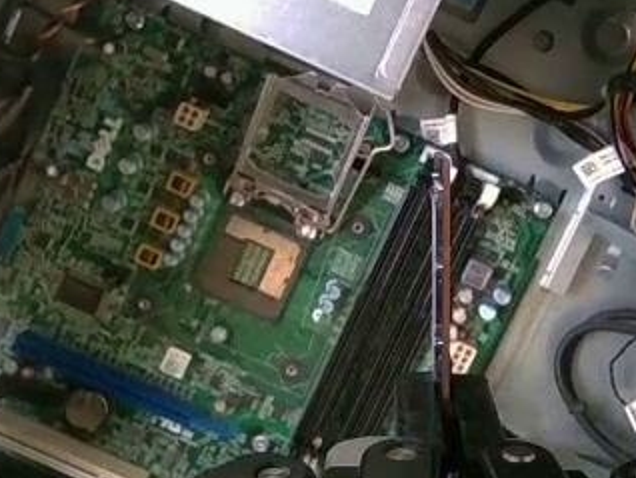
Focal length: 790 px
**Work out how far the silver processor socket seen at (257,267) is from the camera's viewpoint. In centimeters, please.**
37.0 centimeters or so.

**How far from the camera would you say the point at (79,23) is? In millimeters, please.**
The point at (79,23) sits about 335 millimeters away.

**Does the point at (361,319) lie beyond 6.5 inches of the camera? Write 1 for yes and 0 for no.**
1

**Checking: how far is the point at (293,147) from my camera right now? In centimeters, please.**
The point at (293,147) sits about 36.1 centimeters away.

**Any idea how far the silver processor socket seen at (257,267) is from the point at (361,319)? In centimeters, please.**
5.4 centimeters

